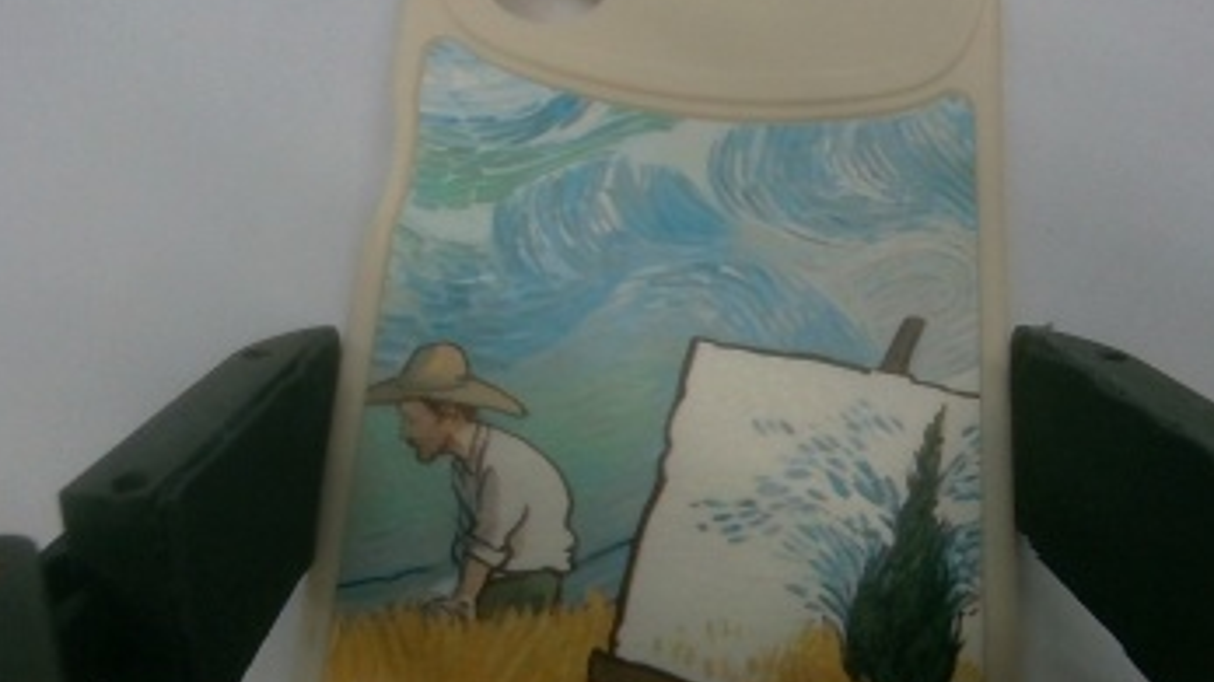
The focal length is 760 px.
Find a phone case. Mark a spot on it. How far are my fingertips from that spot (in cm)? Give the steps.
Where the fingertips would meet: at (660, 366), depth ≈ 11.2 cm
Phone case: at (666, 526), depth ≈ 7.4 cm
Ahead = object depth - fingertip depth = 7.4 - 11.2 = -3.8 cm
Right of the fingertips ≈ -0.2 cm
Down from the fingertips ≈ 1.3 cm
Total distance = √(ahead² + right² + down²) = √((-3.8)² + (-0.2)² + 1.3²) = 4.0 cm
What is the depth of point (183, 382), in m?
0.103
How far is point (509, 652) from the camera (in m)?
0.074
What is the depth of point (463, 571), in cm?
7.6
